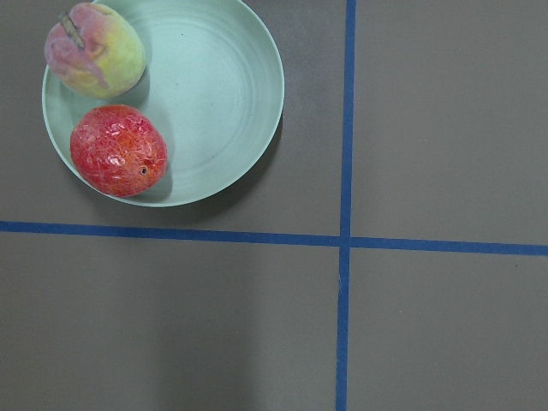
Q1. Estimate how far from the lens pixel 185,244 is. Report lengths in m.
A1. 0.384 m.

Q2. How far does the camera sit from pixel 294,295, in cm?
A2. 37.9 cm.

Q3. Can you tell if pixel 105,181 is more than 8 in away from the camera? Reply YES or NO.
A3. YES.

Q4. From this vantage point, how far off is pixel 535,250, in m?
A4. 0.385 m.

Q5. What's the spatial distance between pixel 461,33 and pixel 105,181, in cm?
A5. 38.2 cm.

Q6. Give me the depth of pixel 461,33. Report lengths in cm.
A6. 41.3 cm.

